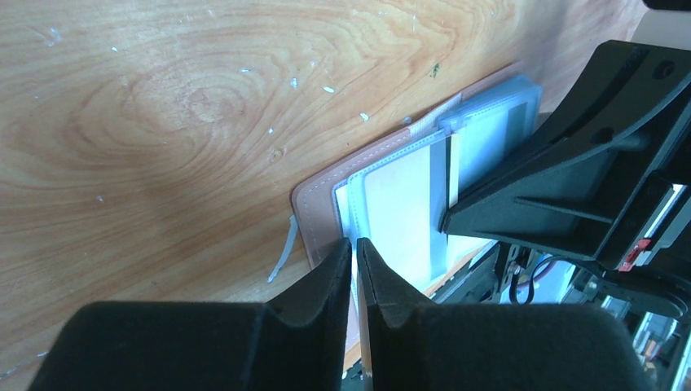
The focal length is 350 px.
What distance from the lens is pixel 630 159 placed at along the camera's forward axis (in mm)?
162

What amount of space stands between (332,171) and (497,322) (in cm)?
10.3

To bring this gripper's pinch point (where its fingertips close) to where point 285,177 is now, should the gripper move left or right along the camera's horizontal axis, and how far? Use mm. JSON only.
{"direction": "left", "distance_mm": 22}

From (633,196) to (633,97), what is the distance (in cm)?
4.6

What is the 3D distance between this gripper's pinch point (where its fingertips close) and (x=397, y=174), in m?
0.036

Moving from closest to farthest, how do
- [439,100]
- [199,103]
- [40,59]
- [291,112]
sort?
[40,59] < [199,103] < [291,112] < [439,100]

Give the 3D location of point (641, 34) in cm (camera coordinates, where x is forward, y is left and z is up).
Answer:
(18.0, -15.0, 8.5)

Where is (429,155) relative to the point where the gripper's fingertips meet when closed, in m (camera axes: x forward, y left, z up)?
(0.010, -0.036, 0.038)

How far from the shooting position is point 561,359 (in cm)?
3.1

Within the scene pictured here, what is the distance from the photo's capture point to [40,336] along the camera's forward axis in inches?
3.39

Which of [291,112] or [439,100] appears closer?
[291,112]

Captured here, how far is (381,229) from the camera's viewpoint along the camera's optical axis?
16.1 cm

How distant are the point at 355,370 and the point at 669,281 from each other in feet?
0.842

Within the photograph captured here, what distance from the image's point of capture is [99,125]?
0.078 meters

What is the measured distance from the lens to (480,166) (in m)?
0.183

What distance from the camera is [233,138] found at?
0.101 meters

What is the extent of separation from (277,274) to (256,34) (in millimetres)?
84

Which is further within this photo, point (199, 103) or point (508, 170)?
point (508, 170)

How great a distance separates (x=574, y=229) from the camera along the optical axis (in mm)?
188

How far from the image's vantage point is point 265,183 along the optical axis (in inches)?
4.50

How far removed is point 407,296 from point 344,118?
0.070 m

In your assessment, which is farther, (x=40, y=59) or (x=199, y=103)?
(x=199, y=103)

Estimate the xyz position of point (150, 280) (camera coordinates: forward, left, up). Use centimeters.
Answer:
(10.0, 5.8, -2.3)

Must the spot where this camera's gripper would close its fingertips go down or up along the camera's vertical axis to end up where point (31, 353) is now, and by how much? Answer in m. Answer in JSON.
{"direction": "down", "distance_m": 0.020}

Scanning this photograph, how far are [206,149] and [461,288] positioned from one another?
0.245 meters

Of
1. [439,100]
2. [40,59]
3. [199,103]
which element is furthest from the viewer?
[439,100]

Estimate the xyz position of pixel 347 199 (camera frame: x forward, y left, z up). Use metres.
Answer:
(0.141, 0.002, 0.000)
